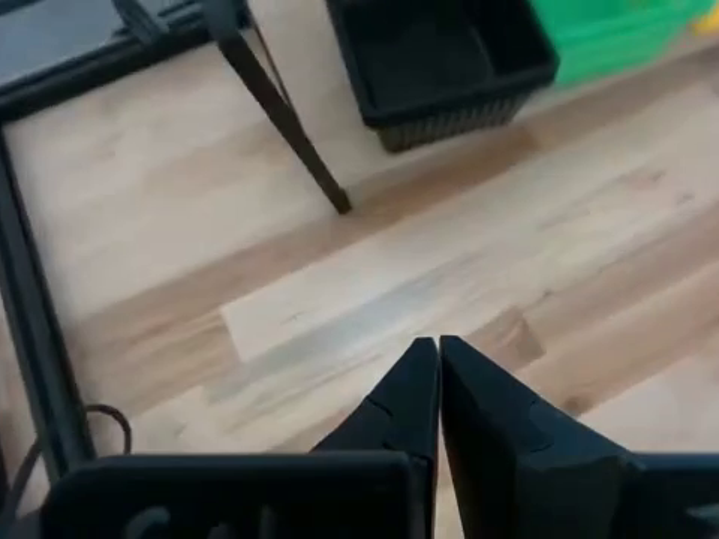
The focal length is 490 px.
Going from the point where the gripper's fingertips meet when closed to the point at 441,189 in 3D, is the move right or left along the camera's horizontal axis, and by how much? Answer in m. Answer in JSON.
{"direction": "right", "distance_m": 0.045}

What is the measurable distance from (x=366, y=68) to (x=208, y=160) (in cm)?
14.2

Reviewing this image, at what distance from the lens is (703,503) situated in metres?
0.034

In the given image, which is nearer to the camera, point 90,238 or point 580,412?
point 580,412

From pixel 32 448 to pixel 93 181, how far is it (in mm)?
197

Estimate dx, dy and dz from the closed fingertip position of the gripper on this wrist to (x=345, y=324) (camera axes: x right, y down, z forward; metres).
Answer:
(-0.027, 0.018, 0.229)

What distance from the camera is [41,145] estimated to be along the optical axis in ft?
1.339

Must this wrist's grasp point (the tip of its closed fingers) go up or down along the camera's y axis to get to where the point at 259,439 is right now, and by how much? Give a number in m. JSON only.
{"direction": "down", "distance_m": 0.090}

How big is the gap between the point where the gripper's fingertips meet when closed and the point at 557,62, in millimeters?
224

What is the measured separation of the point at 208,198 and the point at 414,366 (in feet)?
1.067

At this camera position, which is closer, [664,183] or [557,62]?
[557,62]

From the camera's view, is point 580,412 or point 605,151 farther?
point 605,151

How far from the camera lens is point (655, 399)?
303 millimetres

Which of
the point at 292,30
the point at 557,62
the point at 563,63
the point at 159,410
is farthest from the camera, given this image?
the point at 292,30

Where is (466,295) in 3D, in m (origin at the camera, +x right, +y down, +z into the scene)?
(0.076, 0.018, 0.337)

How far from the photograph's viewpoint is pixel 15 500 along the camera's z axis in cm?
30.5

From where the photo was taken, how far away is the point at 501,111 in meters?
0.294

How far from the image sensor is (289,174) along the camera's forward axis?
380 mm

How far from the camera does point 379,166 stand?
12.98 inches

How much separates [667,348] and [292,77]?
0.324 m

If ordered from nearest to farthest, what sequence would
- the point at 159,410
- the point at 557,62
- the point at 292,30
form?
the point at 557,62, the point at 159,410, the point at 292,30

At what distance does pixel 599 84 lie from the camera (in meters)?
0.339

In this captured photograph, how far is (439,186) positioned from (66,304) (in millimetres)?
286

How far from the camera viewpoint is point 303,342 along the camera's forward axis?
33.6 cm

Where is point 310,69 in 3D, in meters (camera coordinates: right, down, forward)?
(-0.035, -0.146, 0.358)

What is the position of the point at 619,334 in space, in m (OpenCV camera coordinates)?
(0.178, 0.045, 0.319)

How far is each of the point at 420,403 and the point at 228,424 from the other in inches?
11.01
